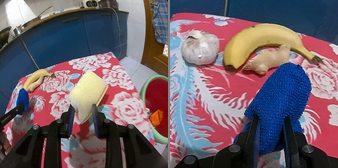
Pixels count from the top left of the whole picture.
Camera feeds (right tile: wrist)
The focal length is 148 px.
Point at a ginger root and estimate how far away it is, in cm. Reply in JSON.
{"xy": [269, 60], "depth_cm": 20.1}
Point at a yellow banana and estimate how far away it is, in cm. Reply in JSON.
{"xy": [262, 40], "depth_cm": 22.3}
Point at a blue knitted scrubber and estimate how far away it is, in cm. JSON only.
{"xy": [280, 102], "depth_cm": 11.2}
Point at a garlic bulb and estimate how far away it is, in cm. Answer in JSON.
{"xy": [201, 48], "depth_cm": 16.7}
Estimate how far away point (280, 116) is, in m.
0.110
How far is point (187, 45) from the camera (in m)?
0.166
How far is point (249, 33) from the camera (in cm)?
20.7
